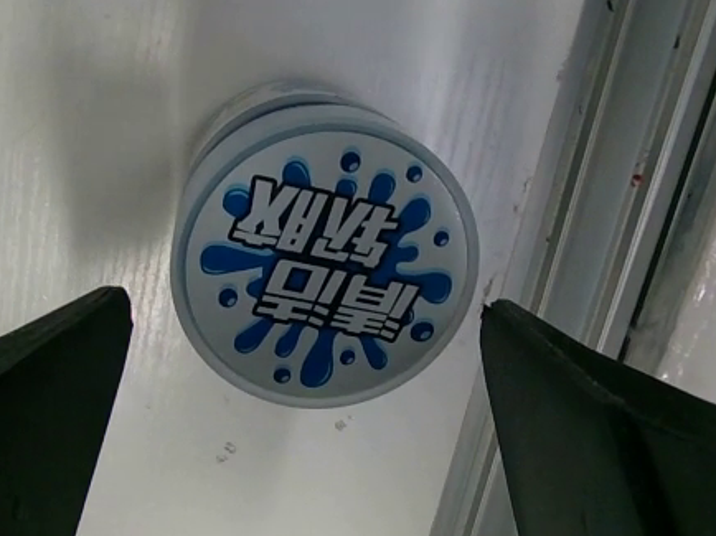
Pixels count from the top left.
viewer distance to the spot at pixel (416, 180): 5.1 in
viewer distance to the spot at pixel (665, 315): 9.4 in
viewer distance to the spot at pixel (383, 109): 7.6 in
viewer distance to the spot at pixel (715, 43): 8.4 in
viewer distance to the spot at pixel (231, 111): 7.1 in
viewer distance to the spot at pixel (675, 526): 2.7 in
